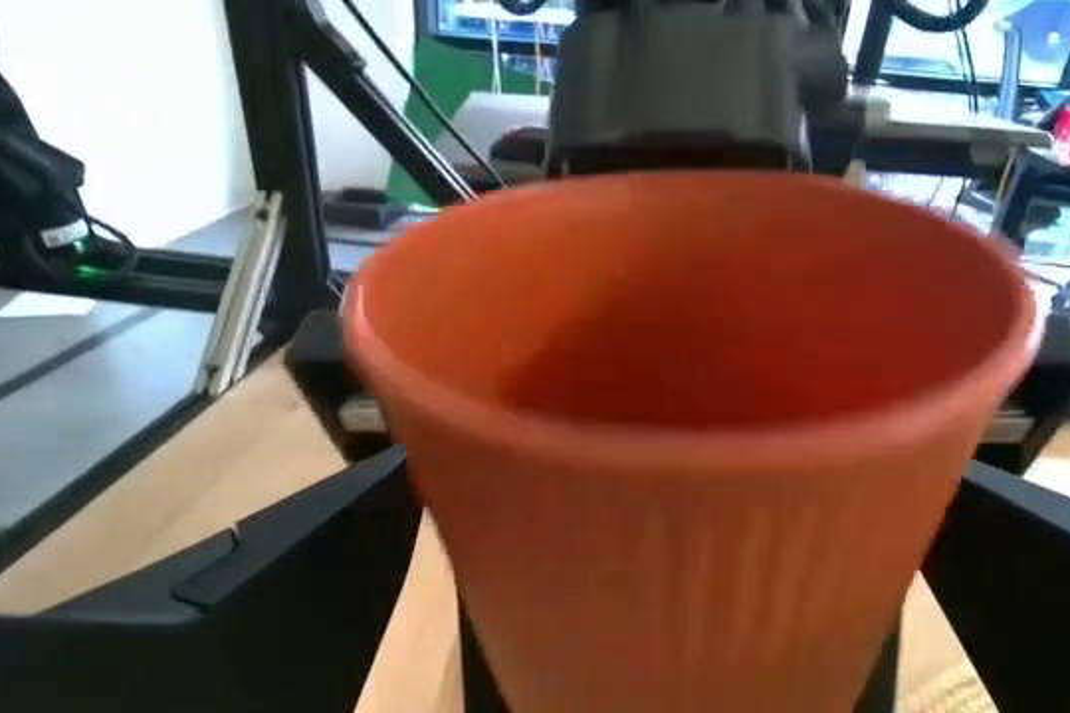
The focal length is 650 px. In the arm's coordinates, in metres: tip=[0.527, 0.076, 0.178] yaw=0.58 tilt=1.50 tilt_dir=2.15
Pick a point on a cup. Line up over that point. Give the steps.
Cup: at (694, 405)
Going straight down, the gripper lands: below the picture
Error right in the picture ≈ 0.004 m
Error up in the picture ≈ 0.004 m
Picture right, in the arm's axes = (cos(yaw), sin(yaw)) = (cos(0.58), sin(0.58)) = (0.836, 0.548)
Picture up, in the arm's axes = (-sin(yaw), cos(yaw)) = (-0.548, 0.836)
Move = error right × picture right + error up × picture up = 0.004 × (0.836, 0.548) + 0.004 × (-0.548, 0.836) = (0.001, 0.006) m
New position = tip + move = (0.527, 0.076) + (0.001, 0.006) = (0.528, 0.082) m
Length of the move = √(0.001² + 0.006²) = 0.006 m
Already lined up (within 0.02 m)? 0.006 < 0.02, so yes
